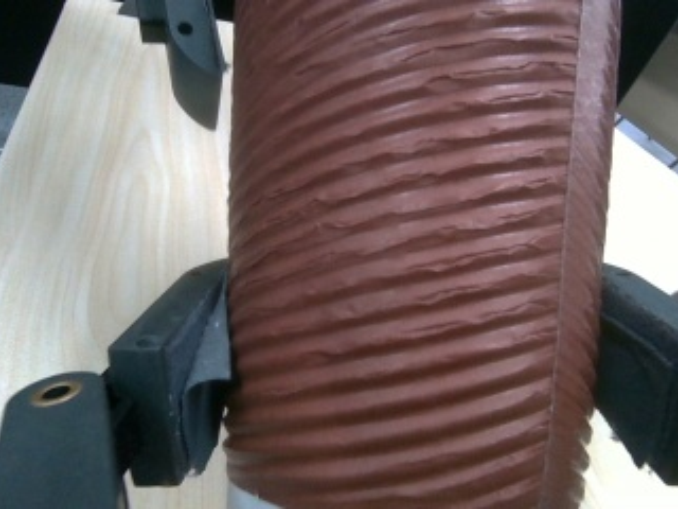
closest to lens, the spot at <189, 130> or the spot at <562, 128> = The spot at <562, 128>.
which farther the spot at <168, 149> or the spot at <284, 49> = The spot at <168, 149>.
the spot at <121, 100> distance from the spot at <189, 130> = 5.0 cm.
range to the spot at <121, 100> = 30.5 cm.
